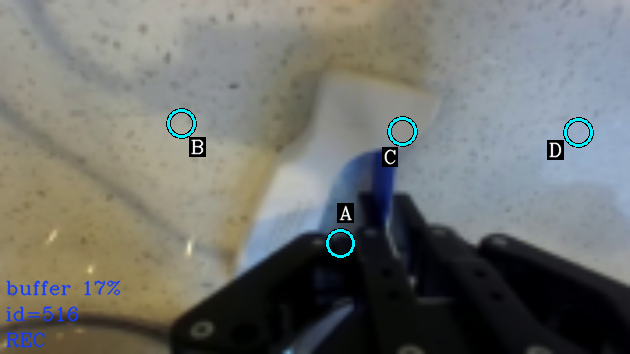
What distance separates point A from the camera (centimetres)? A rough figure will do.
13

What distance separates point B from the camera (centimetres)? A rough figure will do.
15

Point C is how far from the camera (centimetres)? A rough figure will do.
15

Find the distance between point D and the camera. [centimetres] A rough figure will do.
18

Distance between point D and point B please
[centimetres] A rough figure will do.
19

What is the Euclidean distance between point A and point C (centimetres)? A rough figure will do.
6

